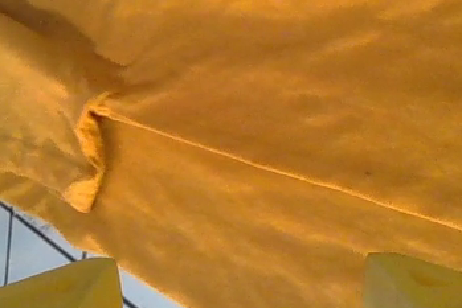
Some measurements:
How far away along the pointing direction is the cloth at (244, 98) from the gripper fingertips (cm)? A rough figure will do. 13 cm
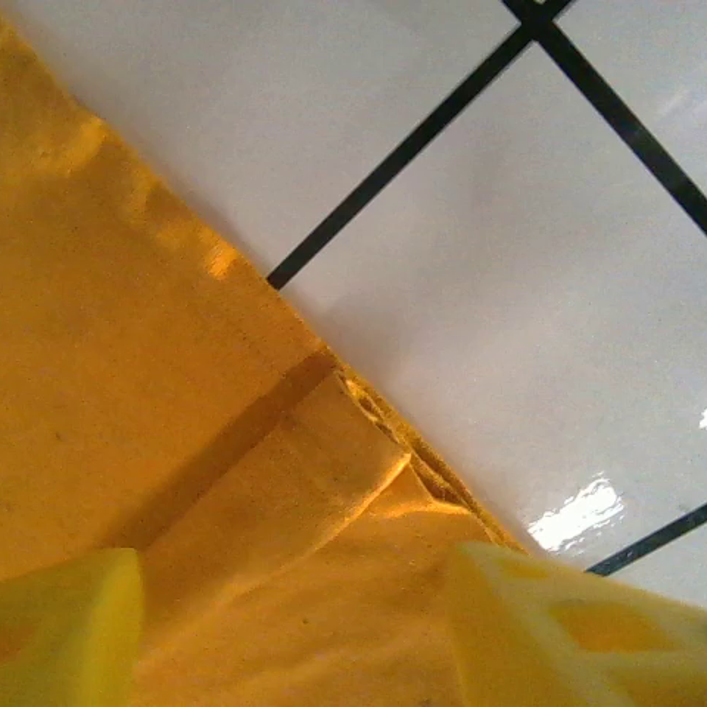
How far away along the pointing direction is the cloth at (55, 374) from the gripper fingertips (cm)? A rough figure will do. 7 cm
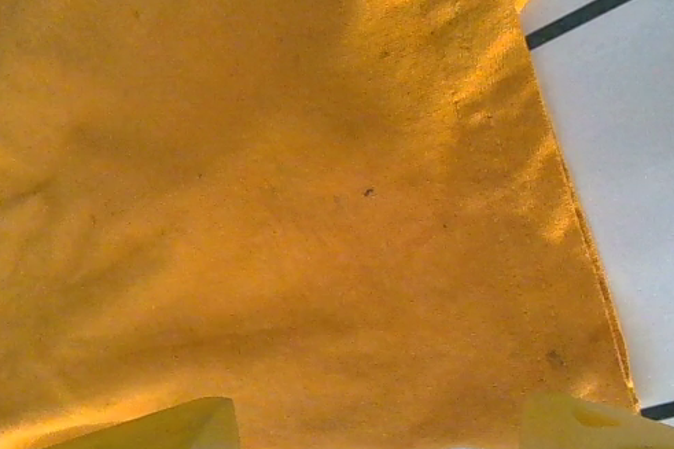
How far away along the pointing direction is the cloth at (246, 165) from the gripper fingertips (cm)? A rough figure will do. 9 cm
